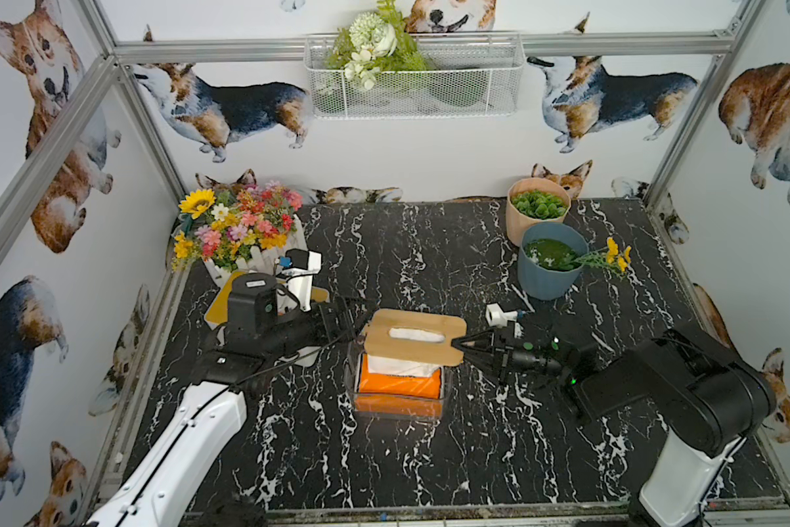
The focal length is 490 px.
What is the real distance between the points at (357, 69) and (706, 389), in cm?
66.7
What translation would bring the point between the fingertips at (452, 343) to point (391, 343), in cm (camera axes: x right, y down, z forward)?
-10.6, 0.0, 0.5
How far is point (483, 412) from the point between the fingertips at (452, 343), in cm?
16.1
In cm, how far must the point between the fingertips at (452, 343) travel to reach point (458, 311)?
19.9
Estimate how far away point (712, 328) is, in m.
1.06
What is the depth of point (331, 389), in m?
0.93
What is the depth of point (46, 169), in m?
0.73
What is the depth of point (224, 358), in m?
0.60
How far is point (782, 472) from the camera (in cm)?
87.5
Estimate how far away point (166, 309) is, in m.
1.07
